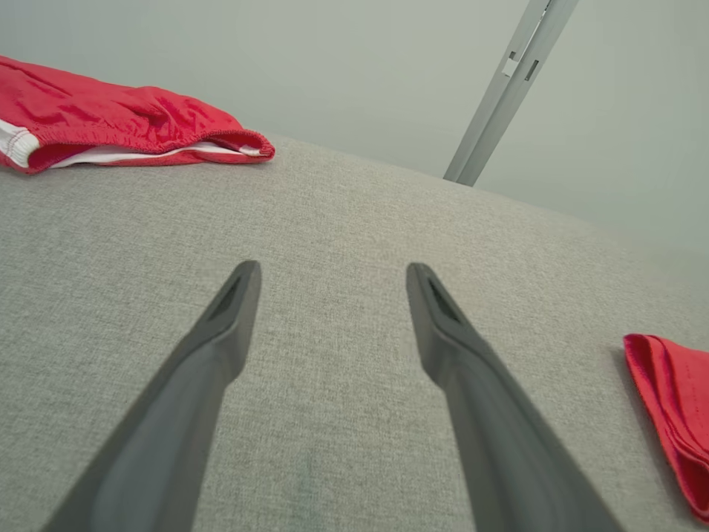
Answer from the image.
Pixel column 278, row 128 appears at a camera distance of 27.4 inches.
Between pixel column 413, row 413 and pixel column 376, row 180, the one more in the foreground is pixel column 413, row 413.
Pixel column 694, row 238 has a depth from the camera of 34.5 inches.
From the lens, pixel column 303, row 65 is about 24.7 inches away.
